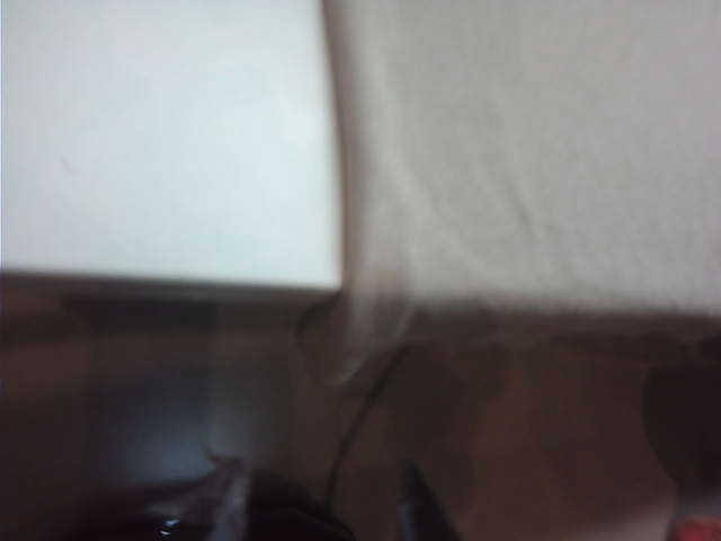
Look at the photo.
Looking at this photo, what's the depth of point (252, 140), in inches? 5.6 in.
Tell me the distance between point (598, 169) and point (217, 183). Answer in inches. 7.2 in.
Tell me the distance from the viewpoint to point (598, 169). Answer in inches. 9.5 in.
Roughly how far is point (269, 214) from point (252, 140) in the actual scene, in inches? 0.9 in.
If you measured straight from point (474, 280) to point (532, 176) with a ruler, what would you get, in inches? 2.4 in.
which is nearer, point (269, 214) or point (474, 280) Point (269, 214).
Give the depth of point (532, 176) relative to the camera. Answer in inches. 8.3 in.
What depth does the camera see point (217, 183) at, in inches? 5.3 in.
